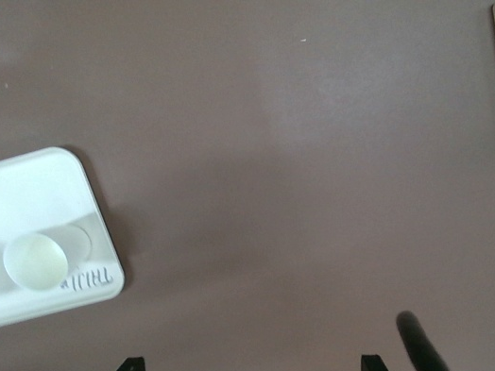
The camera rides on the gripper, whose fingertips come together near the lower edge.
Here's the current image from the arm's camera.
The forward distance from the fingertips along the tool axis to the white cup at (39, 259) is 31 centimeters.
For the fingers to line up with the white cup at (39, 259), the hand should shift 30 centimeters left.
